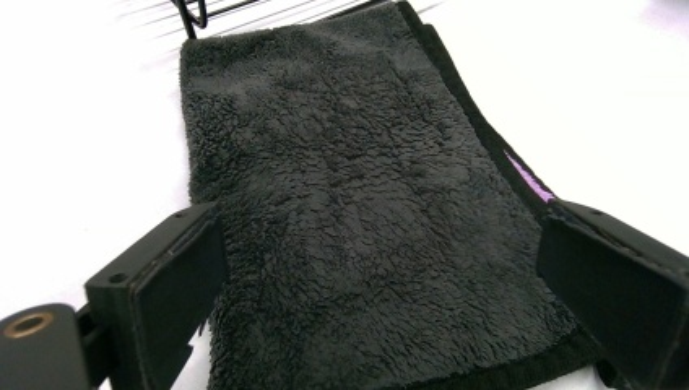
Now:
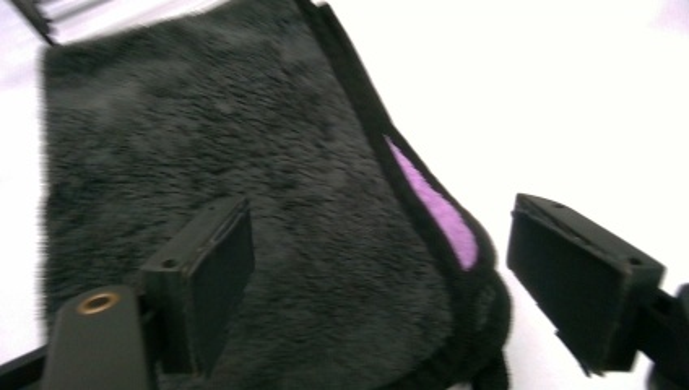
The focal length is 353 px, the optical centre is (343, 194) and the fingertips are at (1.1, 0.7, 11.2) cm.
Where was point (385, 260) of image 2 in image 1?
[514, 245]
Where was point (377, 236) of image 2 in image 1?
[504, 224]
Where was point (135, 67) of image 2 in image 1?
[265, 63]
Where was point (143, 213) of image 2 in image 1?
[289, 187]
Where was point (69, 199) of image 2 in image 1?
[219, 168]
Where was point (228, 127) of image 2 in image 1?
[356, 120]
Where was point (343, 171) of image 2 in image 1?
[464, 166]
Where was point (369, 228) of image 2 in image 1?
[495, 216]
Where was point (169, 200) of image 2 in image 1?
[311, 178]
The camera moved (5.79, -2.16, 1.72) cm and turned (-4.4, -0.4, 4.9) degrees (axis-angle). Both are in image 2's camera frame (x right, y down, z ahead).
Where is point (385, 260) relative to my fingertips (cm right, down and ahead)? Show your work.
Same point in image 1: (514, 245)
Lens distortion: small
Corrected for the turn = (514, 245) rotated by (4.4, 0.4, -4.9) degrees = (518, 203)
Disparity in x = 518 - 385 = 133 px
Pixels from centre = 518 - 343 = 175 px
Depth = (focal length * move right - pixels from centre * move ahead) / disparity = (353 * 5.79 - 175 * 1.72) / 133 = (2043.87 - 301) / 133 = 1742.87 / 133 = 13.1 cm
Right of the camera = (x - centre x) * depth / focal length = (385 - 343) * 13.1 / 353 = 1.6 cm
Down from the camera = (y - centre y) * depth / focal length = (260 - 194) * 13.1 / 353 = 2.4 cm
From the fingertips = (right, down, depth) - fingertips = (1.6, 2.4, 13.1) - (1.1, 0.7, 11.2) = (0.5, 1.7, 1.9) cm
Between the fingers? no
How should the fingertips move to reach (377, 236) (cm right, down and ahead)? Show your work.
Same point in image 1: (504, 224)
Lens distortion: small
Corrected for the turn = (504, 224) rotated by (4.4, 0.4, -4.9) degrees = (507, 183)
Disparity in x = 507 - 377 = 130 px
Pixels from centre = 507 - 343 = 164 px
Depth = (focal length * move right - pixels from centre * move ahead) / disparity = (353 * 5.79 - 164 * 1.72) / 130 = (2043.87 - 282.08) / 130 = 1761.79 / 130 = 13.6 cm
Right of the camera = (x - centre x) * depth / focal length = (377 - 343) * 13.6 / 353 = 1.3 cm
Down from the camera = (y - centre y) * depth / focal length = (236 - 194) * 13.6 / 353 = 1.6 cm
From the fingertips = (right, down, depth) - fingertips = (1.3, 1.6, 13.6) - (1.1, 0.7, 11.2) = (0.2, 0.9, 2.4) cm
Between the fingers? no
